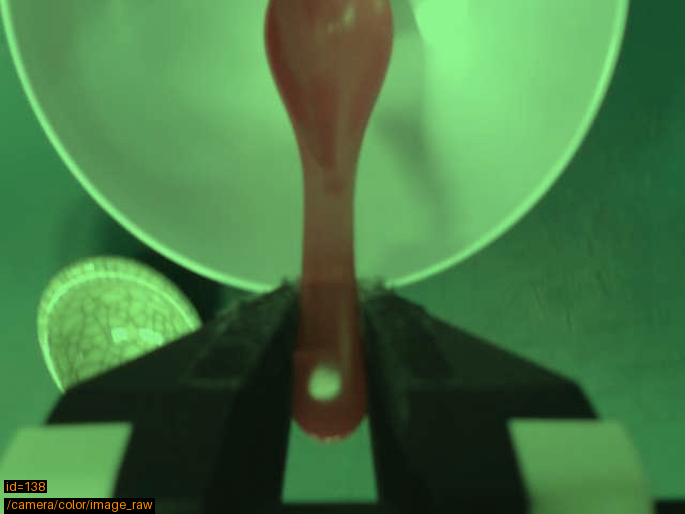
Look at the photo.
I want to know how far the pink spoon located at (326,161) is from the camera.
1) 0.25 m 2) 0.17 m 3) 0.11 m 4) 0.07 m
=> 2
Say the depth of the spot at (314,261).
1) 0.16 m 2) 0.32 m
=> 1
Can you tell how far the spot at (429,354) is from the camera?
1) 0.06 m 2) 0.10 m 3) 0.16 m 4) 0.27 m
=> 2
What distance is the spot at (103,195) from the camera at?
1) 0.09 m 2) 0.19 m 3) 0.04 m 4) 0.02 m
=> 2
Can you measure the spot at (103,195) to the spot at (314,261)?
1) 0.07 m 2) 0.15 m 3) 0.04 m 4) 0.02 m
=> 1
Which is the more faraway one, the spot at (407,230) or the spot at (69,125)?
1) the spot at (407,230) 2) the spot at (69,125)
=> 1
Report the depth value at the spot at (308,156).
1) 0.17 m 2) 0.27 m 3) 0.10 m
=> 1
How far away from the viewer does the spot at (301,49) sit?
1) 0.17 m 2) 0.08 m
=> 1
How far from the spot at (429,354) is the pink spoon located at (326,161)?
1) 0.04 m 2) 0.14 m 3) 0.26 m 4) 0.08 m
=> 4
